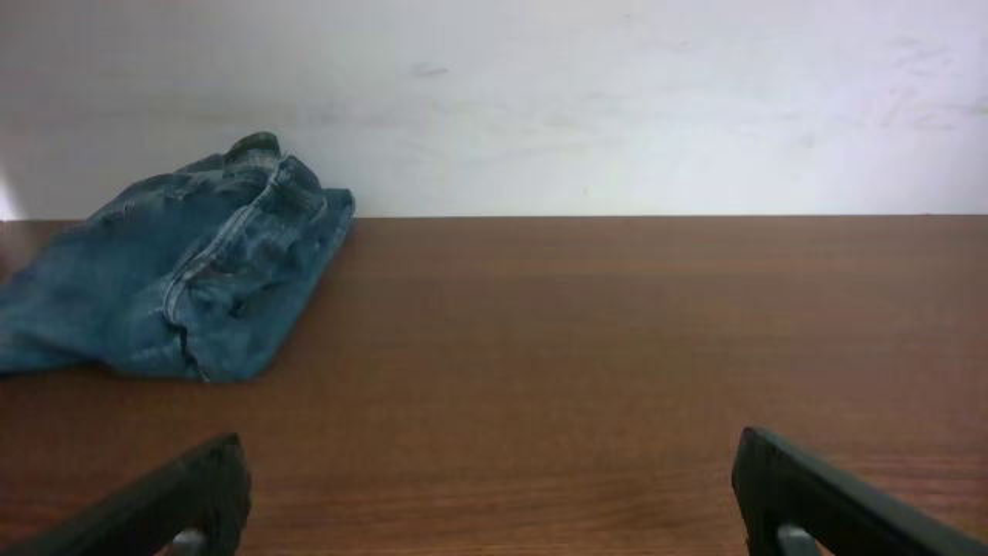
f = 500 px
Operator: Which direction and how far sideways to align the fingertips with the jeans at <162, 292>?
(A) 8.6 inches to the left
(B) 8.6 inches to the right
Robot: A
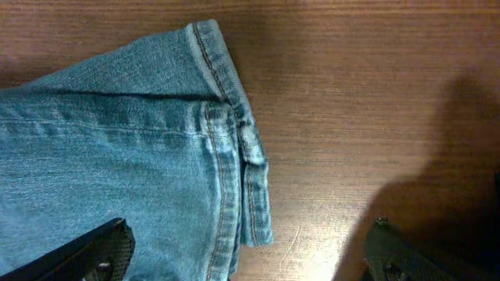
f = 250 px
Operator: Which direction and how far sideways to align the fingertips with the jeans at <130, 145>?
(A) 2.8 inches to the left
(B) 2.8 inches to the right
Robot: A
